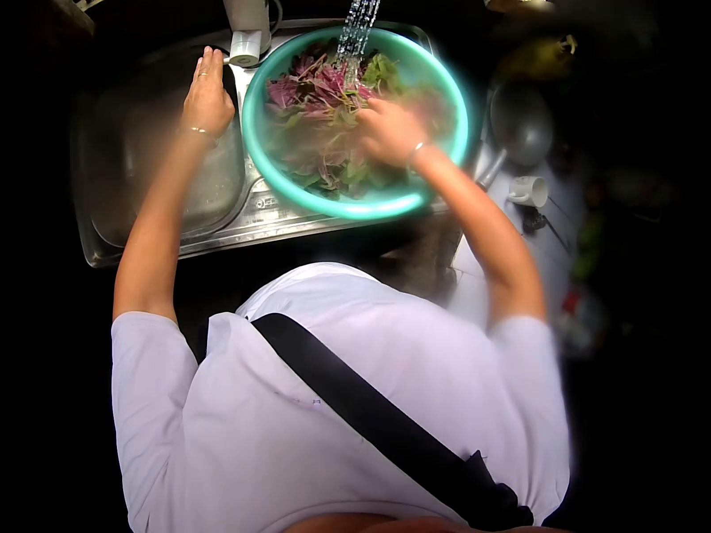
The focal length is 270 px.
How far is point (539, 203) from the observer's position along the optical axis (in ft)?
1.719

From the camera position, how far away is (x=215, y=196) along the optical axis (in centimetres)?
53.7

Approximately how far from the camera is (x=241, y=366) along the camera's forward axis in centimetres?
17.2

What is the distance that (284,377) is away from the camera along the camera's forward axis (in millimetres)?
170

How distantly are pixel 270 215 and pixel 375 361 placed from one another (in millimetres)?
320

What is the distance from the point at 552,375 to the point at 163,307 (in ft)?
1.282

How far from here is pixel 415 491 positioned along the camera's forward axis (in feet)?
0.368

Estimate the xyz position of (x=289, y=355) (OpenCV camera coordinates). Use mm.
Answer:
(-47, 64, 186)

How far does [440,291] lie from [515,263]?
1.068ft

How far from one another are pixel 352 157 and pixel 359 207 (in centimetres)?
9.5

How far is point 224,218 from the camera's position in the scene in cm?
41.4

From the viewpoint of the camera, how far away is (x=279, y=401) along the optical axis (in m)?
0.149

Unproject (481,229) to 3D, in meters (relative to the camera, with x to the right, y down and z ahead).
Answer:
(0.153, -0.044, 0.305)

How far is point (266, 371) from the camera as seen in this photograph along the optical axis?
17.1 cm

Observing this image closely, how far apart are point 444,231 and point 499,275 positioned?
1.142 feet

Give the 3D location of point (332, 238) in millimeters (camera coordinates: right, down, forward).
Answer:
(-113, -138, 1337)

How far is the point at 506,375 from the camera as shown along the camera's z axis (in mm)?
182
